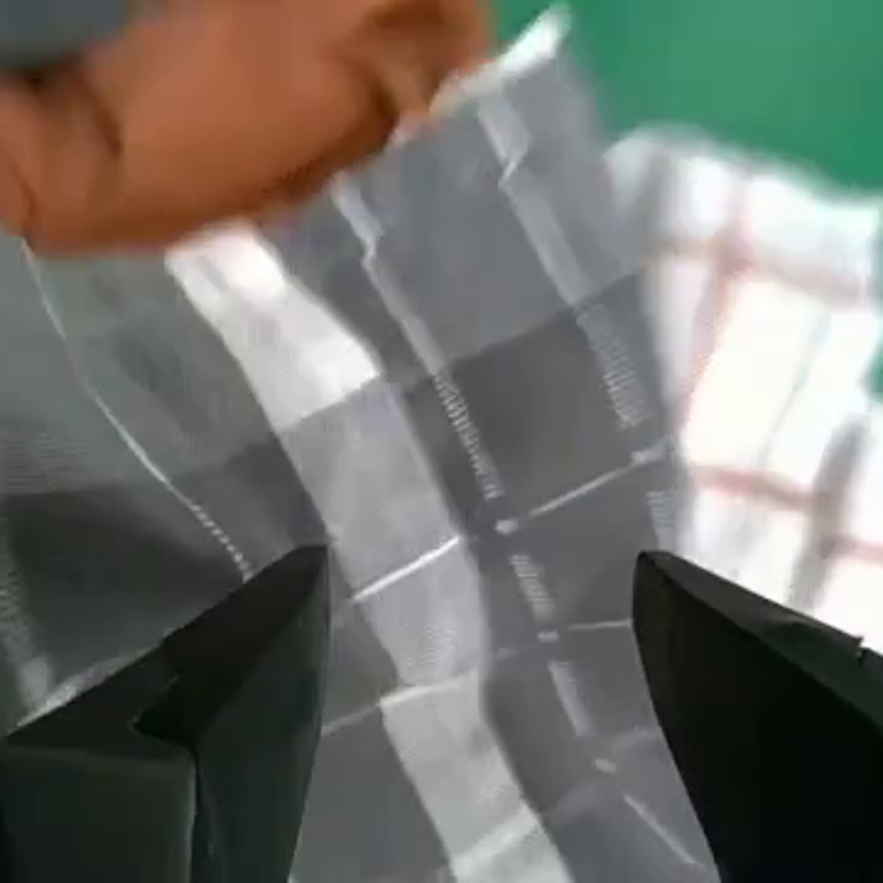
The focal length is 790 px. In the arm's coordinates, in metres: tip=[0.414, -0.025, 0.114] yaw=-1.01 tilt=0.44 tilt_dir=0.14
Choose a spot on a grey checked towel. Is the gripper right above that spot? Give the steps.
Grey checked towel: at (425, 420)
Going straight down, the gripper lands at: (370, 528)
Gap right in the picture ≈ 0.000 m
Gap up in the picture ≈ 0.025 m
Picture right, in the arm's axes = (cos(yaw), sin(yaw)) = (cos(-1.01), sin(-1.01)) = (0.532, -0.847)
Picture up, in the arm's axes = (-sin(yaw), cos(yaw)) = (0.847, 0.532)
Move = gap right × picture right + gap up × picture up = 0.000 × (0.532, -0.847) + 0.025 × (0.847, 0.532) = (0.021, 0.013) m
Goal = tip + move = (0.414, -0.025) + (0.021, 0.013) = (0.435, -0.012) m
Distance to move = √(0.021² + 0.013²) = 0.025 m
Lined up (within 0.02 m)? 0.025 ≥ 0.02, so no
